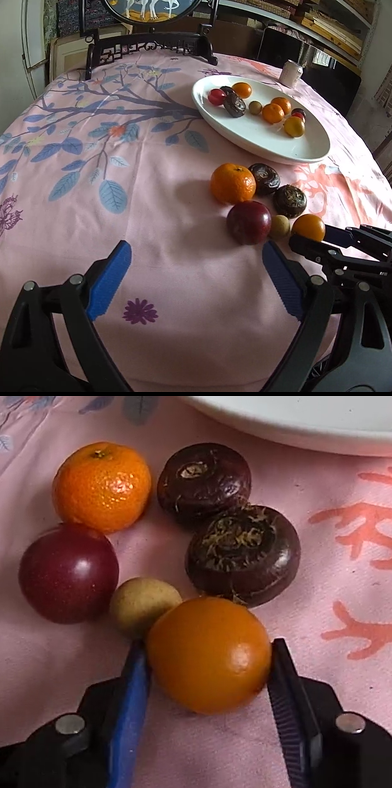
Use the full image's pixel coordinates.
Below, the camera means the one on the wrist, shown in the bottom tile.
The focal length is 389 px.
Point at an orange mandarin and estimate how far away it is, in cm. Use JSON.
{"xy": [102, 487], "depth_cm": 15.0}
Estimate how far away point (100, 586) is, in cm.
13.5
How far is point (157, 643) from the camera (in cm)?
11.0
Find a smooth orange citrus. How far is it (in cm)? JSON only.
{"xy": [209, 653], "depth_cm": 10.3}
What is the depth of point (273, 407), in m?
0.19
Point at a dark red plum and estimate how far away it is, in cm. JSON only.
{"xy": [69, 574], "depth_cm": 13.0}
